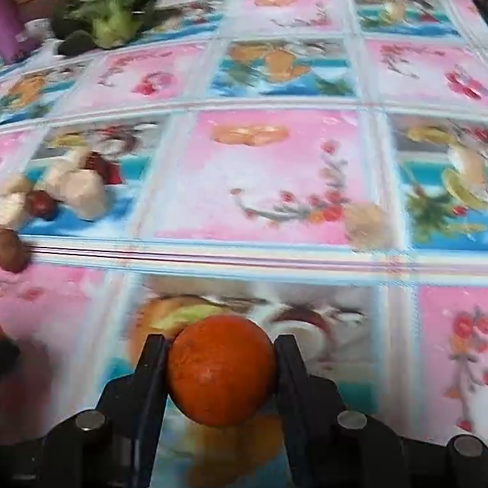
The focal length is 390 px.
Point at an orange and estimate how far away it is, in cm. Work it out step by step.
Position in the image: (223, 357)
Endpoints: (167, 370), (275, 370)
Size in pixels = 275 - 167 = 108 px
Physical size ≈ 3.0 cm
Distance = focal length * physical size / size in pixels = 390 * 3.0 / 108 = 10.8 cm
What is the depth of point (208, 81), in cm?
33.2
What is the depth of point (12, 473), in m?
0.063
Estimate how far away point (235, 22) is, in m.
0.421
